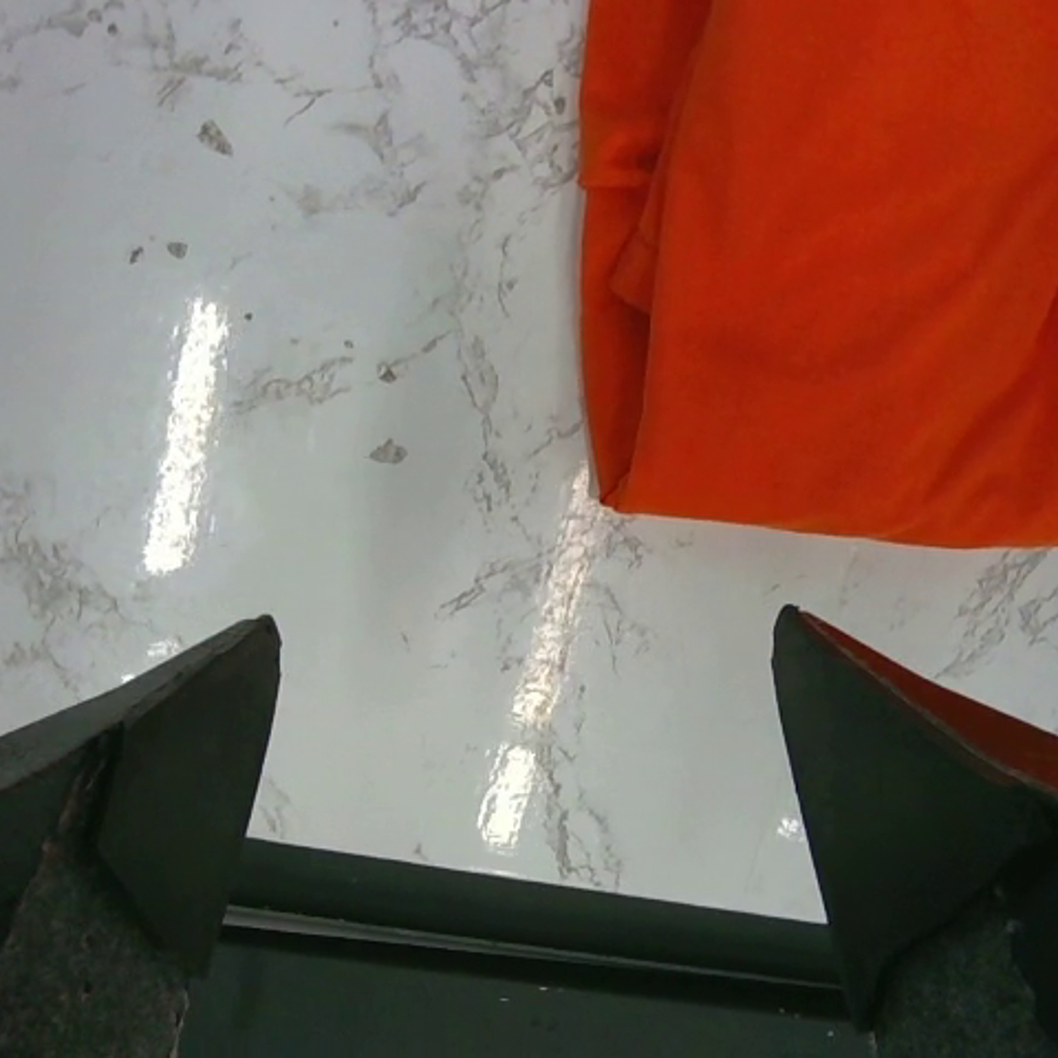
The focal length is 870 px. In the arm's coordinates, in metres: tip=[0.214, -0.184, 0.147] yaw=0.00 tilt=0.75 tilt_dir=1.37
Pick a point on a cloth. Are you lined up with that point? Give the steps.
Cloth: pixel (902, 241)
Where the gripper would land if it went straight down: (447, 527)
Offset right in the picture: about 0.131 m
Offset up in the picture: about 0.086 m
Picture right, in the arm's axes = (cos(yaw), sin(yaw)) = (cos(0.00), sin(0.00)) = (1.000, 0.000)
Picture up, in the arm's axes = (-sin(yaw), cos(yaw)) = (0.000, 1.000)
Move = offset right * picture right + offset up * picture up = 0.131 * (1.000, 0.000) + 0.086 * (0.000, 1.000) = (0.131, 0.086) m
Goal = tip + move = (0.214, -0.184) + (0.131, 0.086) = (0.345, -0.098) m
Distance to move = sqrt(0.131^2 + 0.086^2) = 0.157 m
Lined up (within 0.02 m)? 0.157 >= 0.02, so no
